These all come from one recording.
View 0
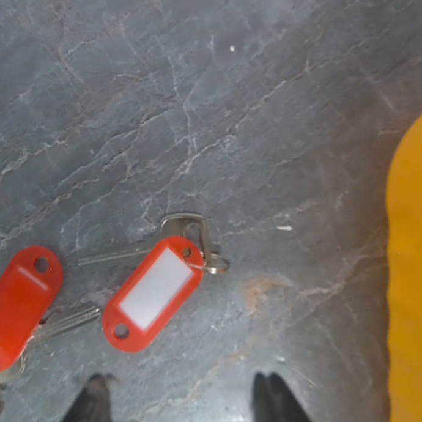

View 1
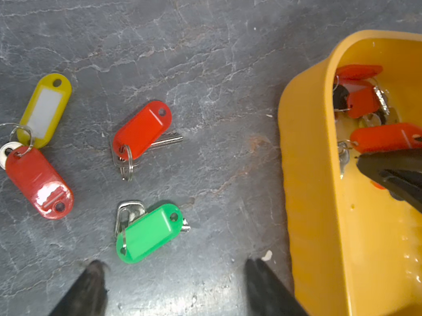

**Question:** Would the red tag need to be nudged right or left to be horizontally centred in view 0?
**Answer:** right

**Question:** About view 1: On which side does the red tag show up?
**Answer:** left

